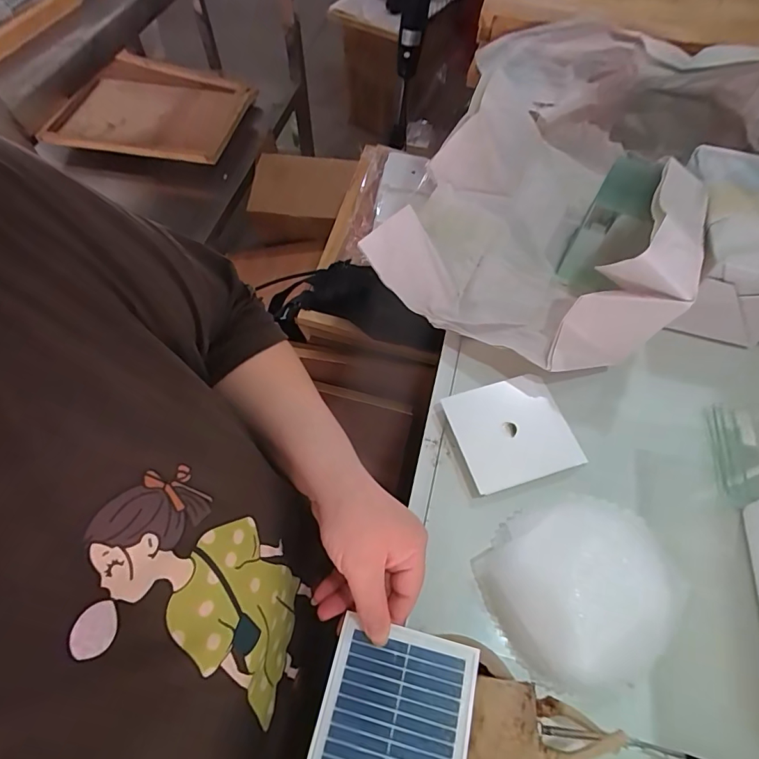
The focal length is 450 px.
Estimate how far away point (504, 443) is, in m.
0.420
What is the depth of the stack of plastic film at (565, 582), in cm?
35.5
